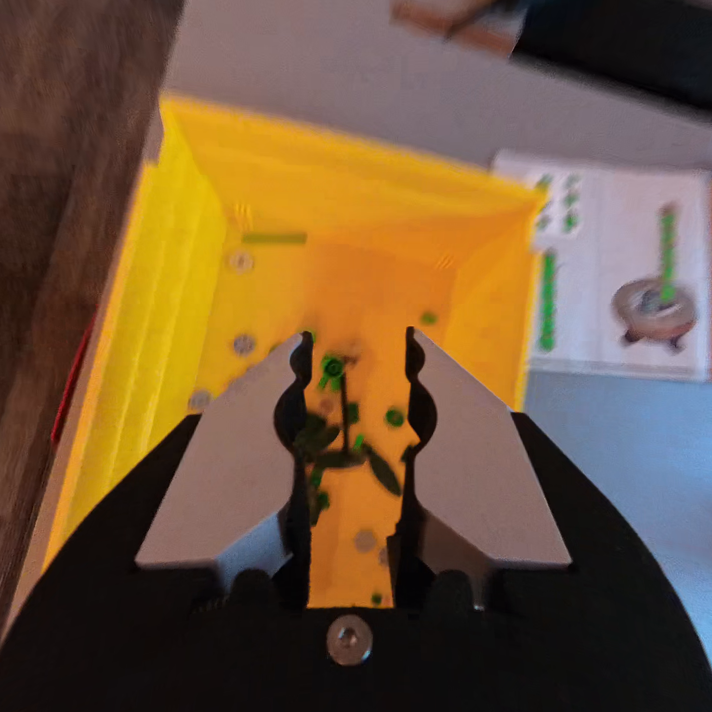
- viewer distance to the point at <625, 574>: 0.059 m
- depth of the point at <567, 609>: 0.055 m
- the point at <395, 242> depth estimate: 0.293 m
